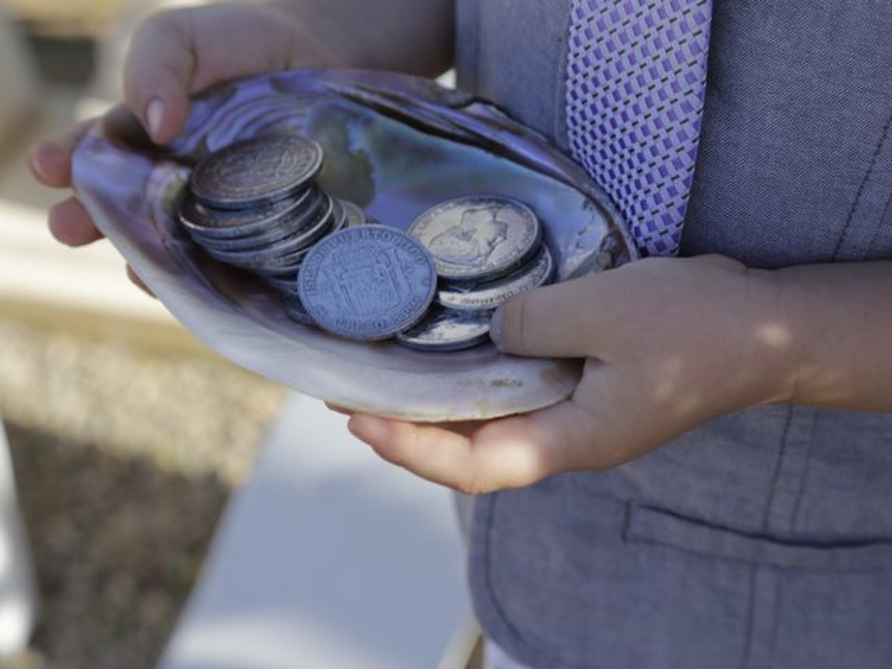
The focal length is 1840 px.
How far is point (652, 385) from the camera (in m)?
0.46
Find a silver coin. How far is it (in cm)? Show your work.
Location: (247, 220)
Opposite edges: (186, 227), (321, 205)
Apparent span = √((321 - 186)² + (227 - 205)²) = 137 px
Actual span ≈ 3.8 cm
Distance = focal length × actual span / apparent span = 1840 × 3.8 / 137 = 51.0 cm
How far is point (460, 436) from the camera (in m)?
0.47
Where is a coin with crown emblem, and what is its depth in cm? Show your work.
Location: (367, 283)
Opposite edges: (298, 287), (435, 278)
Apparent span = √((435 - 298)² + (287 - 278)²) = 137 px
Actual span ≈ 3.7 cm
Distance = focal length × actual span / apparent span = 1840 × 3.7 / 137 = 49.7 cm
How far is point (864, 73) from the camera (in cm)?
44.6
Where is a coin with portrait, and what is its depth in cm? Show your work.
Location: (478, 236)
Opposite edges: (413, 236), (541, 233)
Apparent span = √((541 - 413)² + (236 - 233)²) = 128 px
Actual span ≈ 3.5 cm
Distance = focal length × actual span / apparent span = 1840 × 3.5 / 128 = 50.3 cm
